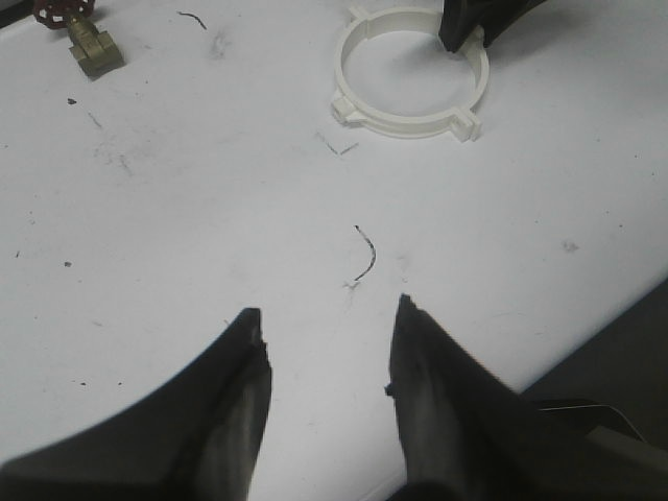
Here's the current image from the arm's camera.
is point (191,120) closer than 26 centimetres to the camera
No
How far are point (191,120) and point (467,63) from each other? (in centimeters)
23.1 centimetres
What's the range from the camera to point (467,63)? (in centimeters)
42.8 centimetres
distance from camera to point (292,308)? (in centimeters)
34.5 centimetres
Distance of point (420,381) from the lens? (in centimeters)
10.1 centimetres
